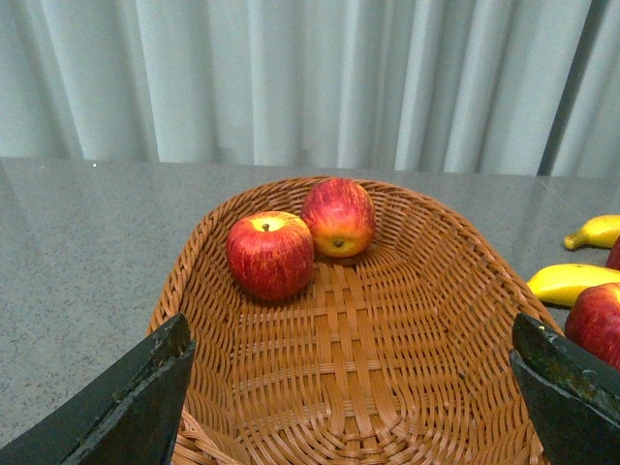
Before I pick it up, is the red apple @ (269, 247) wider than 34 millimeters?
yes
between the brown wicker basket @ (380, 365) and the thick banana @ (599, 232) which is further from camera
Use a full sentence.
Of the pair the brown wicker basket @ (380, 365) and the thick banana @ (599, 232), the one farther out is the thick banana.
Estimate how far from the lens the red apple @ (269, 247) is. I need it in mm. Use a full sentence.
Seen from the camera, the red apple @ (269, 247) lies at a depth of 287 millimeters.
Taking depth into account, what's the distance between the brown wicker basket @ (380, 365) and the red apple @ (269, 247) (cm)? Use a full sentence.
The estimated distance from the red apple @ (269, 247) to the brown wicker basket @ (380, 365) is 11.5 centimeters.
